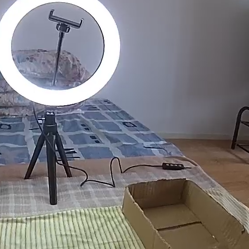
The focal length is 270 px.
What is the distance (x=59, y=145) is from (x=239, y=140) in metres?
2.156

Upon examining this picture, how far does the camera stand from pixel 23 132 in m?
1.042

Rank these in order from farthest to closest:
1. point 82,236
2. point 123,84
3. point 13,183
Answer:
1. point 123,84
2. point 13,183
3. point 82,236

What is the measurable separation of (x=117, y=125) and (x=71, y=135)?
288 mm

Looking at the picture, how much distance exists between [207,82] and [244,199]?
1097 mm

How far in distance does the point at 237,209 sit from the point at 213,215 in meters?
0.137

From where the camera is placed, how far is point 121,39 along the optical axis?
1.871m

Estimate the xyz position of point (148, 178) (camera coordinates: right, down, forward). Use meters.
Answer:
(0.067, 0.143, 0.741)

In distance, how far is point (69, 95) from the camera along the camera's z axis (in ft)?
1.912

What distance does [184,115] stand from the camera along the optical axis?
2224 millimetres

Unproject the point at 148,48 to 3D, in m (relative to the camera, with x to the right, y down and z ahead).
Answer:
(0.191, -0.557, 1.956)

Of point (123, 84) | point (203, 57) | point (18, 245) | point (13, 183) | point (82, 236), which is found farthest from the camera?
point (203, 57)

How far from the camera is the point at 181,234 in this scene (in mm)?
506

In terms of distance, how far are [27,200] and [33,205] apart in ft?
0.085

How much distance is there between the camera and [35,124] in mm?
1163

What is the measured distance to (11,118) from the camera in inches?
48.32

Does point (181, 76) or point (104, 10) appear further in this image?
point (181, 76)

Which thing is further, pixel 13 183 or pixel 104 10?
pixel 13 183

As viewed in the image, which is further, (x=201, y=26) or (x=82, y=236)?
(x=201, y=26)

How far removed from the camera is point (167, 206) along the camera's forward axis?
1.954 feet

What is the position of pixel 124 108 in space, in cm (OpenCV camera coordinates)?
(0.2, -12.1, 201.9)

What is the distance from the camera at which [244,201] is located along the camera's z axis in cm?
137.4

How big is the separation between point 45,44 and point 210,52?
1.297 m
